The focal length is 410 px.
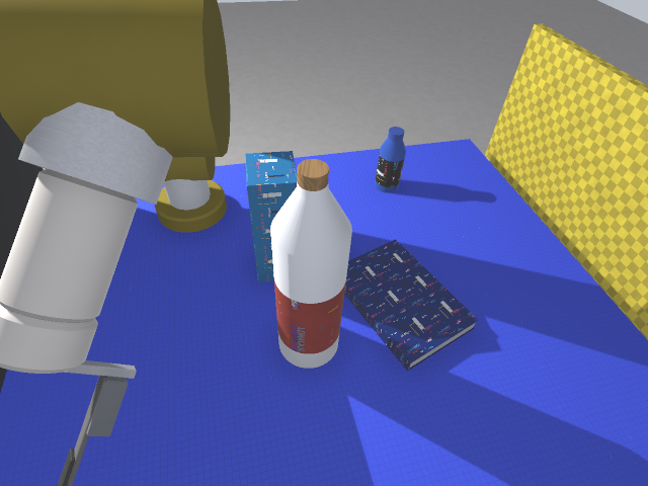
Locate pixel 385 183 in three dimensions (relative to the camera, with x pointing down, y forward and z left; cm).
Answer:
(-12.1, 84.8, -12.5)

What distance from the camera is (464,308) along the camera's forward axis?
638 mm

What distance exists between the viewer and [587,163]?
783 mm

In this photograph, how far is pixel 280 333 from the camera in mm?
558

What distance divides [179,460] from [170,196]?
0.43m

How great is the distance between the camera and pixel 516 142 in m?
0.96

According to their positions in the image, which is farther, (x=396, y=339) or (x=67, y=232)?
(x=396, y=339)

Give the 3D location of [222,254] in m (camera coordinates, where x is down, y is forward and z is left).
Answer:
(0.020, 0.726, 0.178)

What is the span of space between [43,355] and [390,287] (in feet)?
1.67

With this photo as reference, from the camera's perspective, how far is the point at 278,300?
50.3 cm

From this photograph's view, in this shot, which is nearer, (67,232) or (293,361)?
(67,232)

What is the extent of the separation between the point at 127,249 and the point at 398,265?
1.547 ft

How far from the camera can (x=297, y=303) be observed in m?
0.48

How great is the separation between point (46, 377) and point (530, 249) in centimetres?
80.2

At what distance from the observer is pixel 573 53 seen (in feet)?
2.55

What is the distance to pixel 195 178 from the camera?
702 millimetres

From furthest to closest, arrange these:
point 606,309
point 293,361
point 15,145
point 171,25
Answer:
point 15,145 > point 606,309 > point 293,361 > point 171,25

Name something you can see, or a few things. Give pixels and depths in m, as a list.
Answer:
- box [266, 200]: 0.563 m
- bottle [391, 161]: 0.807 m
- book [405, 304]: 0.639 m
